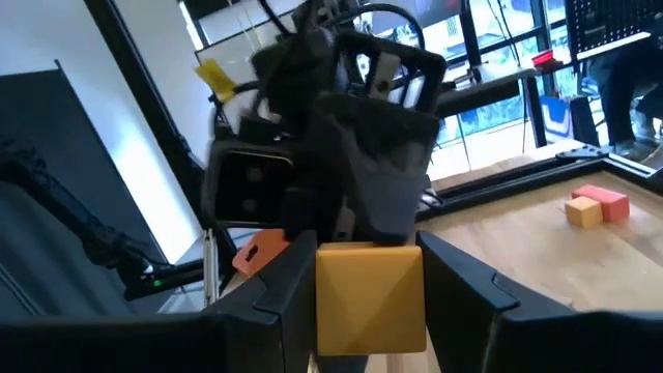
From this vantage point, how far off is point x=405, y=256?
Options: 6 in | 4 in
4 in
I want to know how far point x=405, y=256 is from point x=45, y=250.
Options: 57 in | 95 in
95 in
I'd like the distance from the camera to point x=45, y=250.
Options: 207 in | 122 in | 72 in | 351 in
72 in
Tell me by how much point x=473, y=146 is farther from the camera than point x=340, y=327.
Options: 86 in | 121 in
121 in
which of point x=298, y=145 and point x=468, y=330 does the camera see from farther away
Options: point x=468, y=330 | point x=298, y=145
point x=298, y=145
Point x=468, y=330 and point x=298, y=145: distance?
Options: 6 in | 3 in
6 in
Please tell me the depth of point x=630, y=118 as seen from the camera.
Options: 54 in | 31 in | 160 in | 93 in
93 in
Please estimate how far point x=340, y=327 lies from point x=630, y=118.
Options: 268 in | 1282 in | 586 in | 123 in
123 in
